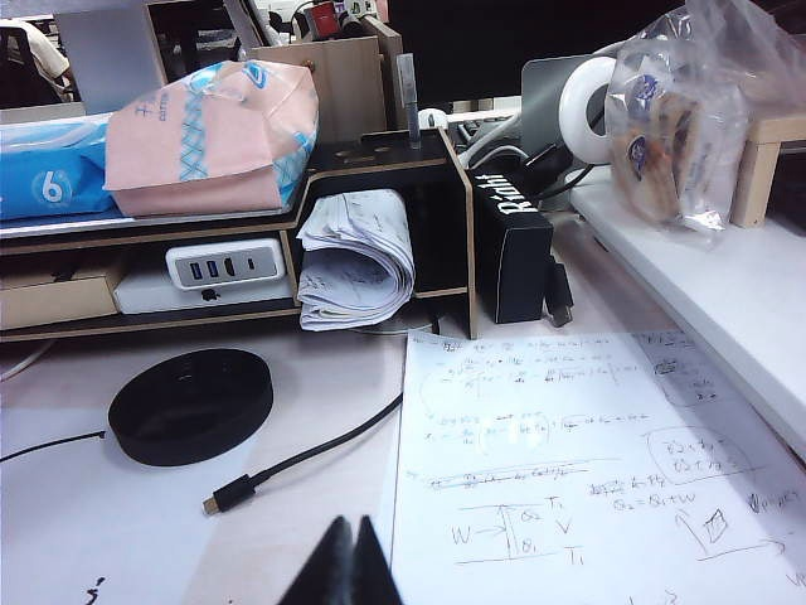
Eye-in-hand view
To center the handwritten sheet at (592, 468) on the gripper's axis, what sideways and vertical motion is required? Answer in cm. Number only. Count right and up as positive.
(10.4, -15.7)
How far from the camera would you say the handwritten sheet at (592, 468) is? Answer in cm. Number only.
31.0
